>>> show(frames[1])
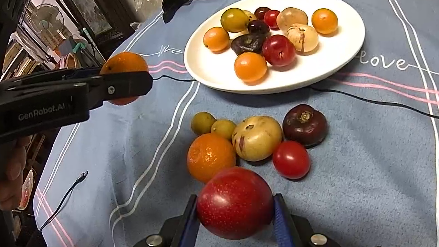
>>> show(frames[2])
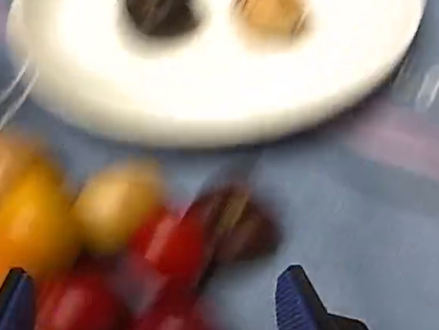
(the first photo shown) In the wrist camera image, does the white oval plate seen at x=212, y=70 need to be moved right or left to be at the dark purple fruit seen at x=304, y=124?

Right

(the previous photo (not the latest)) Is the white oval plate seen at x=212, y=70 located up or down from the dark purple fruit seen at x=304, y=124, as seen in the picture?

Up

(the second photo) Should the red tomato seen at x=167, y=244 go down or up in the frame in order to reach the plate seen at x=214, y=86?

Up

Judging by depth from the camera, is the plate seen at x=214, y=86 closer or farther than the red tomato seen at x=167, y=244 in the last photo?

Farther

